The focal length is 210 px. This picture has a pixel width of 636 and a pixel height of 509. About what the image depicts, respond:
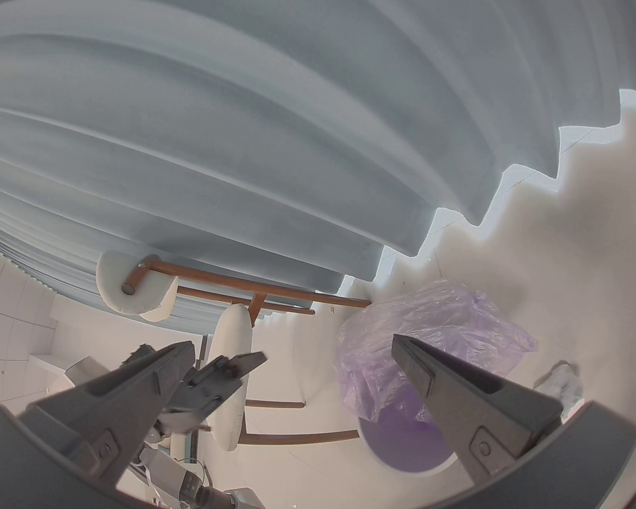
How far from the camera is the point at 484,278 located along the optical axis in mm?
447

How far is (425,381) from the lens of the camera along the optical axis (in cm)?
7.2

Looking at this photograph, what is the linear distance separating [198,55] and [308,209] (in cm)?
32.4

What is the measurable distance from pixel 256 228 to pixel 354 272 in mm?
345

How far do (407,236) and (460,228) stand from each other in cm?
15.5

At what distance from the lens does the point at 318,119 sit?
32.2 cm

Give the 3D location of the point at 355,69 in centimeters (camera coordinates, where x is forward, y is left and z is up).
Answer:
(22.6, -5.6, 24.1)

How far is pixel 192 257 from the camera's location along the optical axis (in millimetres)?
595

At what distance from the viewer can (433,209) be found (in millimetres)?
552

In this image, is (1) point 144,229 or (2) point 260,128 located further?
(1) point 144,229

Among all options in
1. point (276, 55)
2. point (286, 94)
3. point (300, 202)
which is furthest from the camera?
point (300, 202)

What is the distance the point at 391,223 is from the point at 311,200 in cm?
21.7

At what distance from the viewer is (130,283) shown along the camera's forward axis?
0.321 meters

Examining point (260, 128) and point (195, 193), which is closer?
point (260, 128)

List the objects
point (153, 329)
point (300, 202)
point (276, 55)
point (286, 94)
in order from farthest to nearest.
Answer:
1. point (153, 329)
2. point (300, 202)
3. point (286, 94)
4. point (276, 55)

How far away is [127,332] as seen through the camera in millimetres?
2666

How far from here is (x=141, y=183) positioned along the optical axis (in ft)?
1.159

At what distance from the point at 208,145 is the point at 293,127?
0.476 ft

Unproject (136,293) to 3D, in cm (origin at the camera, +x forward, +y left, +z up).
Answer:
(32.9, 34.7, -8.3)

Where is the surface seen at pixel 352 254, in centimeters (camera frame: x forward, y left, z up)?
(65.1, -10.3, -0.1)

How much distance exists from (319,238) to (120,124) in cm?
50.6

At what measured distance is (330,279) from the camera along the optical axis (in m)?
0.783

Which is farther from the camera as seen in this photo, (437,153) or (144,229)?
(144,229)
